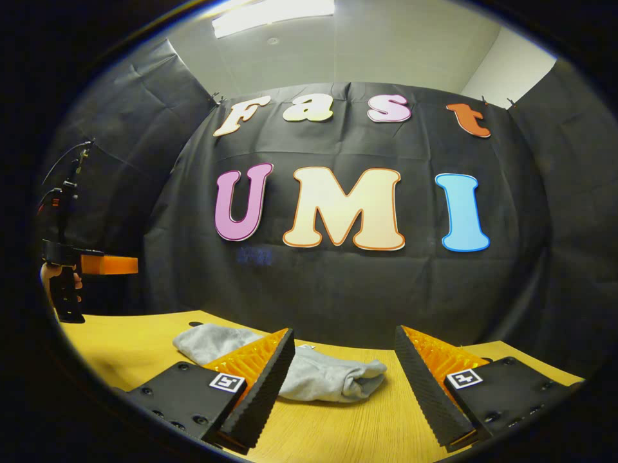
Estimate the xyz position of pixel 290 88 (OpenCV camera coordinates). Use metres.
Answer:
(-0.146, -0.881, 0.866)

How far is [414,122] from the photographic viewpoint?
0.619 metres

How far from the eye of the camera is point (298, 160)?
70.9 centimetres

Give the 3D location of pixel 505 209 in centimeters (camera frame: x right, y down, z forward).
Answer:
(62.8, -9.2, 43.8)

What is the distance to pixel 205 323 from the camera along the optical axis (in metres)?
0.633

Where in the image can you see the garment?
[325,379]

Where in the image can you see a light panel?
[273, 12]

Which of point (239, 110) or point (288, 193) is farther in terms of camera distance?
point (239, 110)

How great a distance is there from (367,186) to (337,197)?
0.102 meters

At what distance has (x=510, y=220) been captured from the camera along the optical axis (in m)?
0.424

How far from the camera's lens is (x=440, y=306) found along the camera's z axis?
1.518 feet

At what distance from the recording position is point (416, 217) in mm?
540

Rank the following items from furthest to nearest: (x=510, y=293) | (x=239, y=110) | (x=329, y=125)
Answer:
1. (x=239, y=110)
2. (x=329, y=125)
3. (x=510, y=293)

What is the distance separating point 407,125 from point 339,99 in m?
0.354

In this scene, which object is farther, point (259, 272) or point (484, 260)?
point (259, 272)

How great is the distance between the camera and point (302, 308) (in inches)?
23.78

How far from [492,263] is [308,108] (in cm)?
100.4

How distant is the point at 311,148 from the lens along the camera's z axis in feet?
2.337

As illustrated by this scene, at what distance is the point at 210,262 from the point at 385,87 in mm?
1184

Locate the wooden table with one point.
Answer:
[125, 347]
